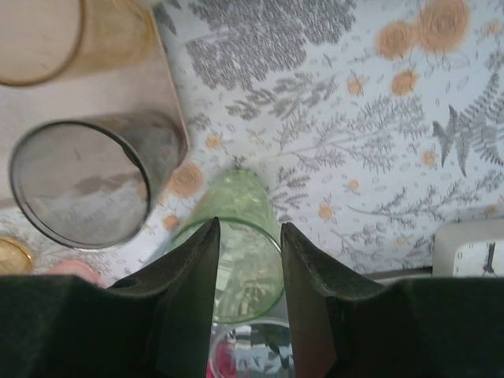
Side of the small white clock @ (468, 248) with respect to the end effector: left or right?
right
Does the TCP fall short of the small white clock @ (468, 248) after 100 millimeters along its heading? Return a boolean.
False
